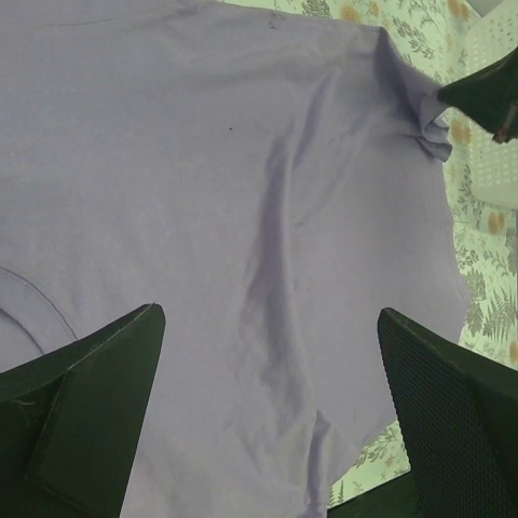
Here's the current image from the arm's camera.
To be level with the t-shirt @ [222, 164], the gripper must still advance 0.202 metres.
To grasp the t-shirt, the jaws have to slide left.
